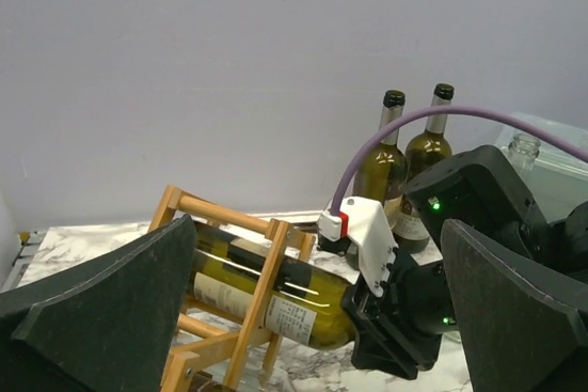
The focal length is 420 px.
1. Is the wine bottle at (381, 175) beyond where the jaws end up after a 20 inches advance along their pointing direction?
[a] No
[b] Yes
a
2. Is the rack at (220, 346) beyond where the jaws end up after a 2 inches advance along their pointing direction?
[a] No
[b] Yes
a
3. I need to center on the wine bottle at (381, 175). Shift left or right?
[a] right
[b] left
a
4. Would a move to the left bring the gripper in line with the rack?
[a] Yes
[b] No
a
